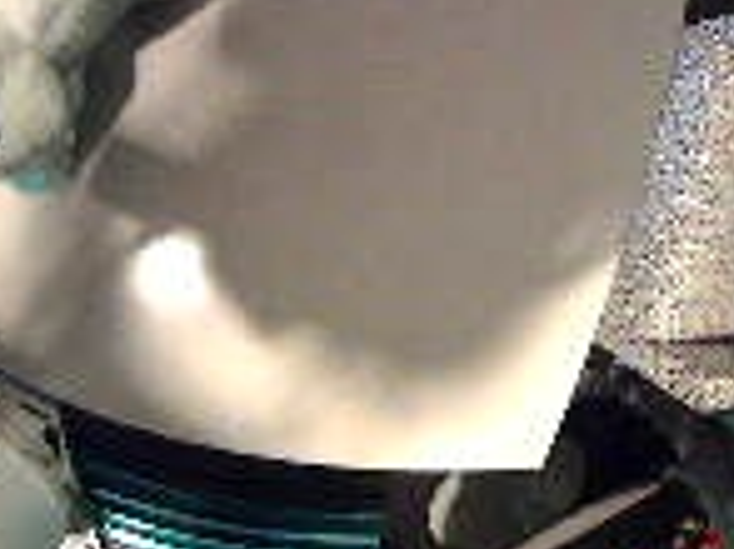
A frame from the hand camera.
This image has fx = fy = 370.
the spot at <367, 262> depth (from camera) (centimetres): 16.8
the spot at <466, 257> vs the spot at <322, 17> nearer: spot at <322, 17>
depth to the spot at <332, 82> (centimetres): 14.7
the spot at <661, 102> camera distance (centimetres): 15.2
the spot at <441, 481> distance from viewpoint (centimetres): 118.0
